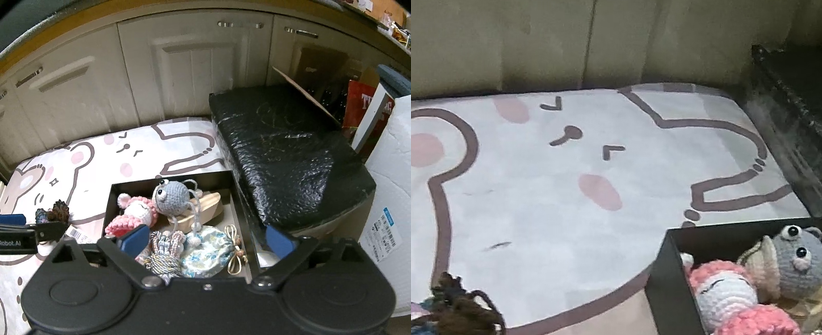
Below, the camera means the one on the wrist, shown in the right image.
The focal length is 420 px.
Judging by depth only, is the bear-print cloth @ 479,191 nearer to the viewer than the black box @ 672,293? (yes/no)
No.
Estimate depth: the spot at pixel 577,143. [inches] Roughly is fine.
It's 16 inches away.
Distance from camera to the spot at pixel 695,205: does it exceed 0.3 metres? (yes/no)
Yes.
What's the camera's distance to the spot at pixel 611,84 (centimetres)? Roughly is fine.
50 centimetres, roughly.
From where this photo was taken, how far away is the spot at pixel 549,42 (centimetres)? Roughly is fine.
Around 43 centimetres.
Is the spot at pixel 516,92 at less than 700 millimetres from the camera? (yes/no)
Yes.
